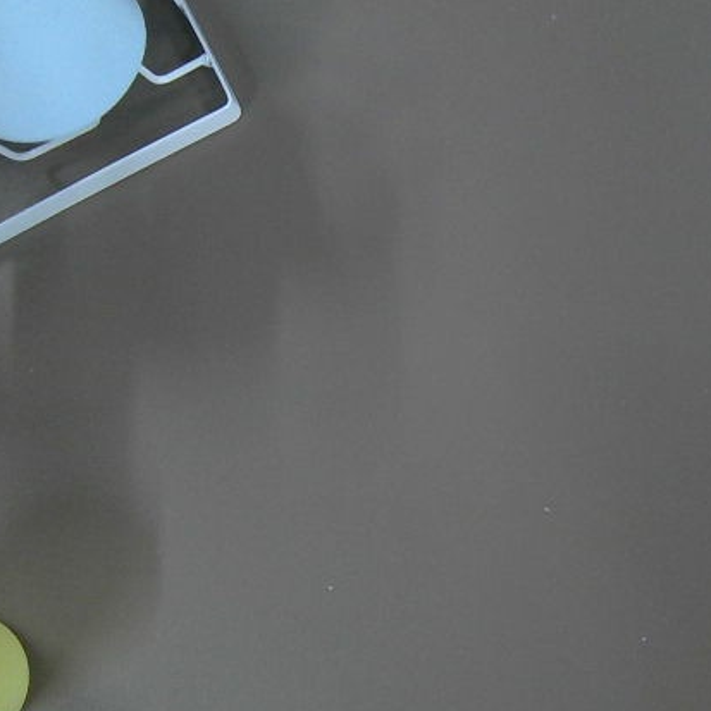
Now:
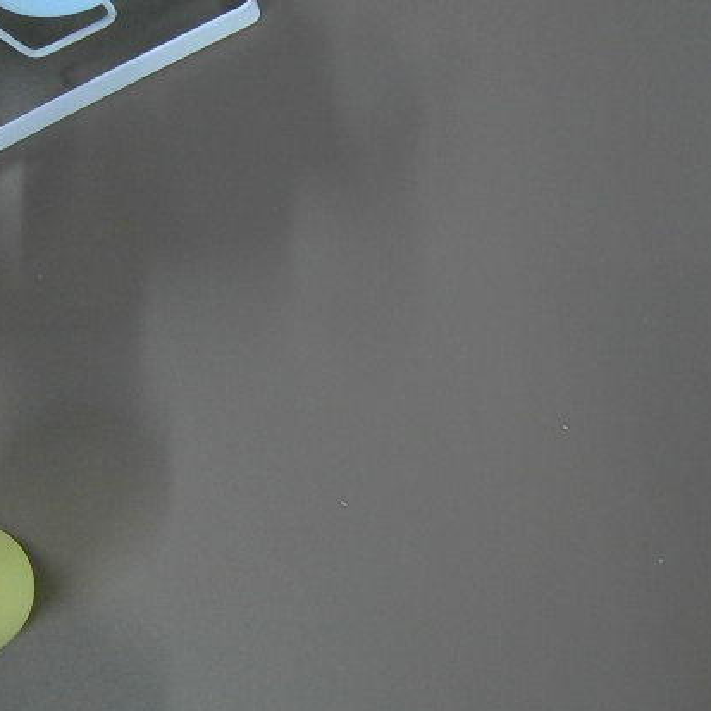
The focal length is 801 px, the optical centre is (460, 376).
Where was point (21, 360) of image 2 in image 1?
[14, 454]
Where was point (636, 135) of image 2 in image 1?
[609, 221]
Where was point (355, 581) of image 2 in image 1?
[344, 666]
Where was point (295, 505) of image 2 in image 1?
[283, 592]
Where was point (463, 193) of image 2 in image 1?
[443, 282]
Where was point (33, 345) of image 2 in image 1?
[25, 438]
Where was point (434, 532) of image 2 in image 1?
[421, 617]
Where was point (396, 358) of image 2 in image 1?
[380, 445]
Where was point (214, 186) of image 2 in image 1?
[200, 280]
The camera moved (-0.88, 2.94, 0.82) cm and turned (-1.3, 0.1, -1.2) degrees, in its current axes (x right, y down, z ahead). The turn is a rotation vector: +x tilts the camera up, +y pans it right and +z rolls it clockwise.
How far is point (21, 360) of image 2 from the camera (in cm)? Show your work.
In image 1: (14, 454)
Lens distortion: small
Corrected for the turn = (14, 454) rotated by (1.3, -0.1, 1.2) degrees = (12, 426)
Shift in y = 426 − 360 = 66 px
Pixels from centre = 426 − 376 = 50 px
Depth = (focal length × move down − pixels from centre × move ahead) ÷ shift = (801 × 2.94 − 50 × 0.82) ÷ 66 = (2354.94 − 41) ÷ 66 = 2313.94 ÷ 66 = 35.1 cm
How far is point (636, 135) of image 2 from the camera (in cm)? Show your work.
In image 1: (609, 221)
Lens distortion: small
Corrected for the turn = (609, 221) rotated by (1.3, -0.1, 1.2) degrees = (612, 205)
Shift in y = 205 − 135 = 70 px
Pixels from centre = 205 − 376 = -171 px
Depth = (focal length × move down − pixels from centre × move ahead) ÷ shift = (801 × 2.94 − (-171) × 0.82) ÷ 70 = (2354.94 − (-140.22)) ÷ 70 = 2495.16 ÷ 70 = 35.6 cm
